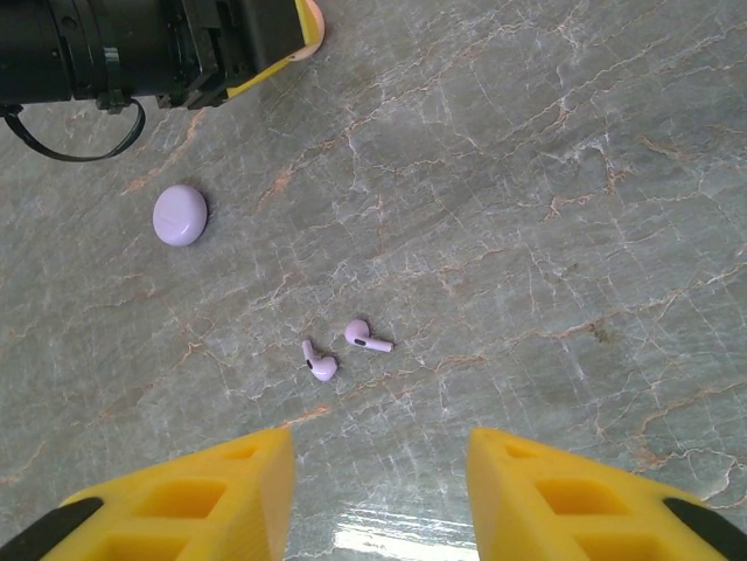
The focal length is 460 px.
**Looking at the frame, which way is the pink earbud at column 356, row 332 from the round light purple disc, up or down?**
down

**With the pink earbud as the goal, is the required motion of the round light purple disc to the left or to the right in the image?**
right

